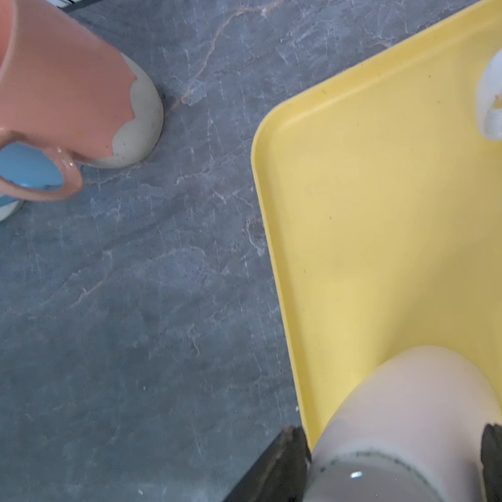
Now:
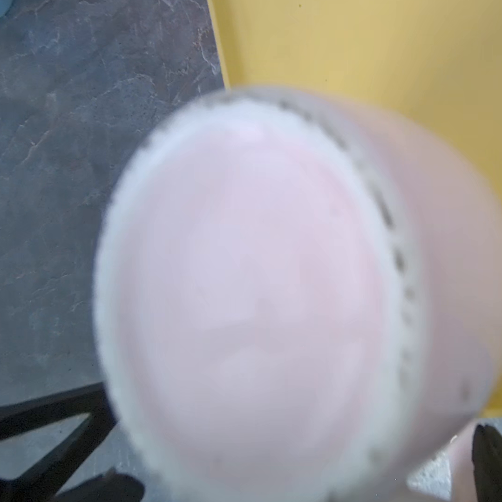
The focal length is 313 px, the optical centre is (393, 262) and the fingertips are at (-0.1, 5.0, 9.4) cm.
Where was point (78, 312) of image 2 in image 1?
[118, 444]
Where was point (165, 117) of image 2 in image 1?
[214, 284]
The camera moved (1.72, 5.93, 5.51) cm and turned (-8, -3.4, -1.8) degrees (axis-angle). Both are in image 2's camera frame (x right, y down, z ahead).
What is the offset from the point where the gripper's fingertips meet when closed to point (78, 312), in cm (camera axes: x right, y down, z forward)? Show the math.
In image 1: (118, 444)
Lens distortion: small
Without the rotation = (118, 444) rotated by (8, 3.4, 1.8) degrees = (161, 376)
Parallax in x = 161 - 78 = 83 px
Pixels from centre = 161 - 393 = -232 px
Depth = (focal length * move right - pixels from centre * move ahead) / parallax = (313 * 1.72 - (-232) * 5.51) / 83 = (538.36 - (-1278.32)) / 83 = 1816.68 / 83 = 21.9 cm
Right of the camera ≈ -22.1 cm
Down from the camera ≈ 3.2 cm
From the fingertips = (right, down, depth) - fingertips = (-22.1, 3.2, 21.9) - (-0.1, 5.0, 9.4) = (-22.0, -1.8, 12.5) cm
If I closed now, would that point be between the fingertips? no
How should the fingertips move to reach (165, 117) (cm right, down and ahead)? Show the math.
In image 1: (214, 284)
Lens distortion: small, but non-square pixels can throw off triangulation
Depth ≈ 18.9 cm
Right of the camera ≈ -13.8 cm
Down from the camera ≈ -8.3 cm
From the fingertips = (right, down, depth) - fingertips = (-13.8, -8.3, 18.9) - (-0.1, 5.0, 9.4) = (-13.7, -13.3, 9.5) cm
If I closed now, would that point be between the fingertips? no
